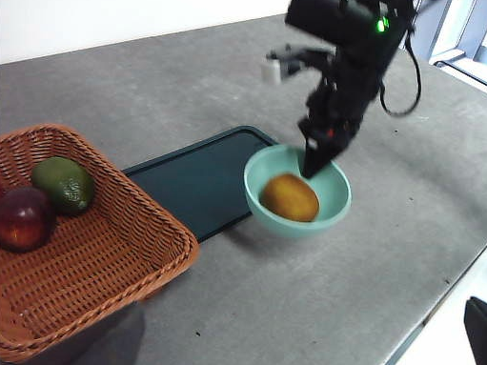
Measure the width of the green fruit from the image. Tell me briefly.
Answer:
The green fruit is roughly 5.0 centimeters across.
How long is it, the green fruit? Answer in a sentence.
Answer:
In the real world, the longest dimension of the green fruit is about 7.4 centimeters.
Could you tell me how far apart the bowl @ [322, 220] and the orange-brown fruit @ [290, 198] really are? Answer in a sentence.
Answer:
Between the bowl and the orange-brown fruit, the distance is 4.7 centimeters.
